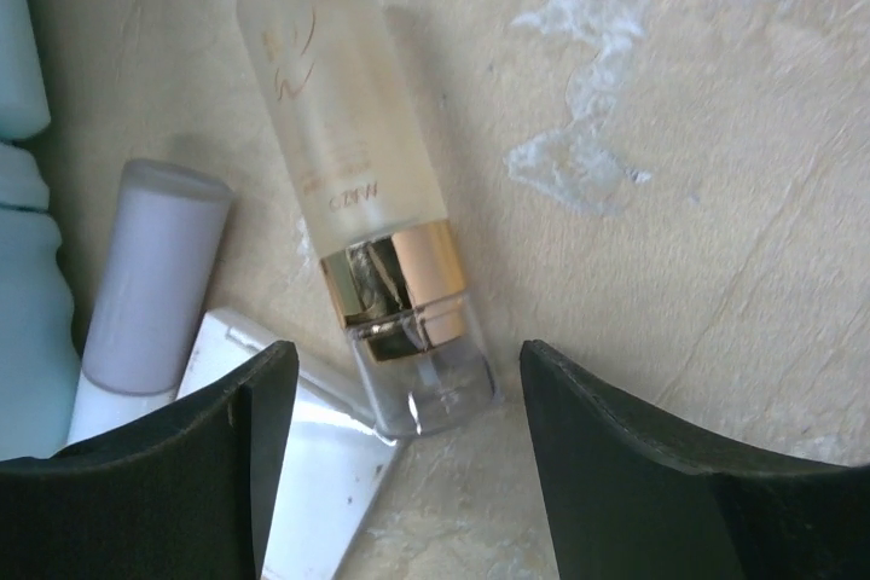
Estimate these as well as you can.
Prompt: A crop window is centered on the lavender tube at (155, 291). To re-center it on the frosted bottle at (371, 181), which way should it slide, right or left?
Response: right

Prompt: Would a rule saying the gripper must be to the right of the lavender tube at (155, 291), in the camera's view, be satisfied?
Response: yes

